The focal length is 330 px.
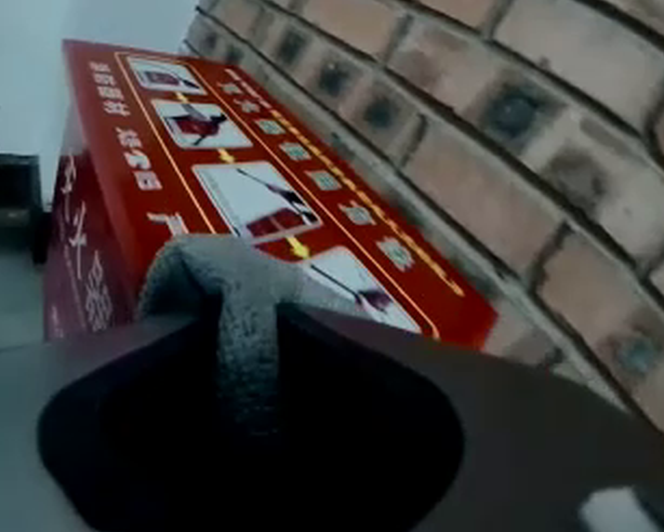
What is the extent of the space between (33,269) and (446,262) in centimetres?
81.0

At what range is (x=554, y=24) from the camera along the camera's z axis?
16.1cm

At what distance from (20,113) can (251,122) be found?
635mm

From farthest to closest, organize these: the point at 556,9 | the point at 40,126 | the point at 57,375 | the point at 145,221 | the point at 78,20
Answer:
the point at 40,126, the point at 78,20, the point at 556,9, the point at 145,221, the point at 57,375

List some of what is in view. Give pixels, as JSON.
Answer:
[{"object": "grey cloth", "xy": [230, 327]}]

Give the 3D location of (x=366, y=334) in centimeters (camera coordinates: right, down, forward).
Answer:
(0.9, 1.8, 9.1)

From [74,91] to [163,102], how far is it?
6.5cm

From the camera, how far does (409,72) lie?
0.229 m

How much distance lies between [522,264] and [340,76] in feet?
0.700

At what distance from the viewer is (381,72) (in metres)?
0.242

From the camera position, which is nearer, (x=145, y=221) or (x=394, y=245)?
(x=145, y=221)

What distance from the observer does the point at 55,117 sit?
0.494 meters

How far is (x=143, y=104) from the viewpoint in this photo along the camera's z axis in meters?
0.180

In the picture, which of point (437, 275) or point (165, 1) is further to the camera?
point (165, 1)

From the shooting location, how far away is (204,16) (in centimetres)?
36.2

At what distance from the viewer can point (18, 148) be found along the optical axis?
50.1 cm

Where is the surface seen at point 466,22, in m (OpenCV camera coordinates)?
(0.108, -0.165, 0.191)

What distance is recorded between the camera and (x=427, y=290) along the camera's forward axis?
0.203m
